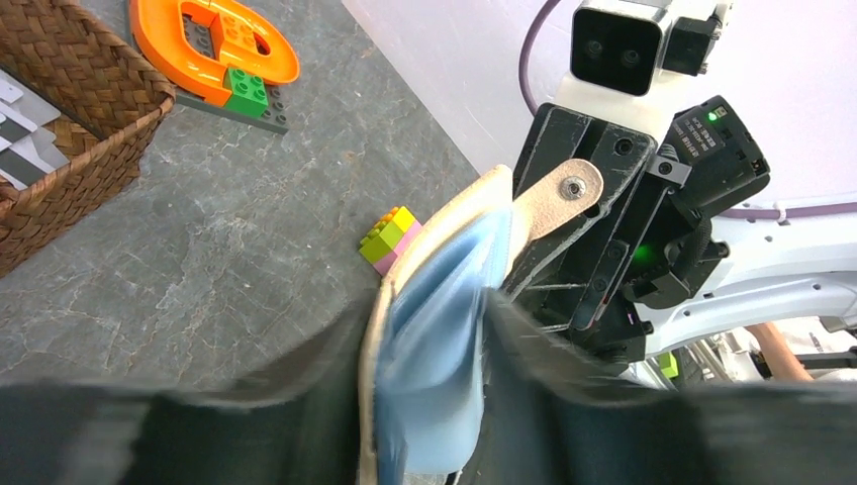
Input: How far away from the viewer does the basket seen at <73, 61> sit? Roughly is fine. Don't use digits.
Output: Twenty-five centimetres.
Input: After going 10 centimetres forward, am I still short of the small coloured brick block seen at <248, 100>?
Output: Yes.
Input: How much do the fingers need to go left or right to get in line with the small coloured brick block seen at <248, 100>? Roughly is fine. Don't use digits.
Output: Left fifteen centimetres.
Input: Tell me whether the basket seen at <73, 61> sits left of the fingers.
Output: Yes.
